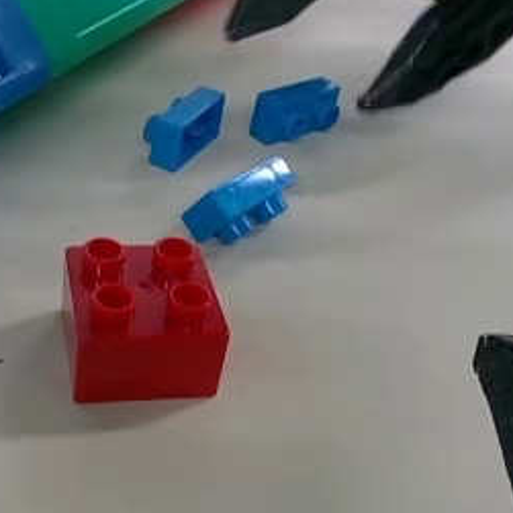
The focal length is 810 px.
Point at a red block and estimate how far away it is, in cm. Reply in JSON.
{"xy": [144, 317], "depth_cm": 16.8}
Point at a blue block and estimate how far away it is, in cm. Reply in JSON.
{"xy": [176, 133], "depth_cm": 24.2}
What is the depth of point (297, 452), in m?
0.17
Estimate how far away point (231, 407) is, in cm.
17.6
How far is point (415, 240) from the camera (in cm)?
23.1
